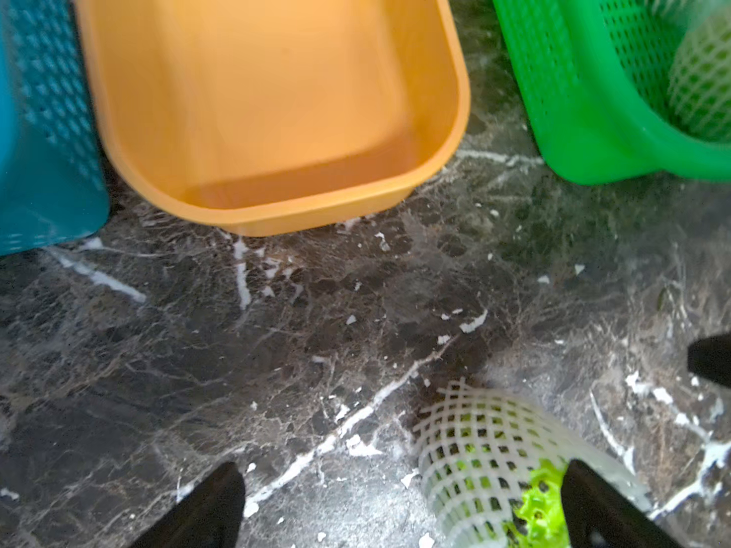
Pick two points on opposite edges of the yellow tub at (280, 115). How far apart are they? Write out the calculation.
Real span ≈ 15.5 cm
Edges: (97, 117), (467, 117)
Span in pixels = 467 - 97 = 370 px
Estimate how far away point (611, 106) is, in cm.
13.9
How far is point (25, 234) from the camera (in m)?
0.149
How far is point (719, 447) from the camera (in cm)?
23.1
